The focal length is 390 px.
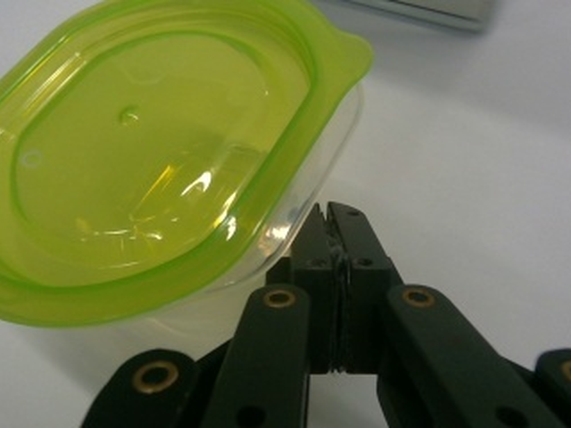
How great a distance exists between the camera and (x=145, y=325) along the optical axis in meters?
0.127

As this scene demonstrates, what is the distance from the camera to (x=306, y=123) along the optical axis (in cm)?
15.9

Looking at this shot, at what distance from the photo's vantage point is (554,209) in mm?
133

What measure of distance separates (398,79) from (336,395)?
0.130 meters

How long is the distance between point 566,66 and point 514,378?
16.1cm

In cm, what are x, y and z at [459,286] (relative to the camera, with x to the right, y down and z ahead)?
(5.8, 2.4, 12.7)

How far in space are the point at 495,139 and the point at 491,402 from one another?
127 millimetres

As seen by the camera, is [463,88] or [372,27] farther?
[372,27]

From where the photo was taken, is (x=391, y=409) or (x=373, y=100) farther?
(x=373, y=100)

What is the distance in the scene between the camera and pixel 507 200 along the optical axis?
137mm

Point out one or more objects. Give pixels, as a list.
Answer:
- lime-green lid (125, 168)

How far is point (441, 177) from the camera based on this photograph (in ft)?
0.477

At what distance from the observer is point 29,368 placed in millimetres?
140

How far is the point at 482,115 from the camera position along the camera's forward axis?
154 millimetres

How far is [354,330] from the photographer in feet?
0.255

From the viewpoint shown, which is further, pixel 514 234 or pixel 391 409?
pixel 514 234

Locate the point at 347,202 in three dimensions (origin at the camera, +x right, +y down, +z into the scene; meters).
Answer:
(0.023, -0.004, 0.148)
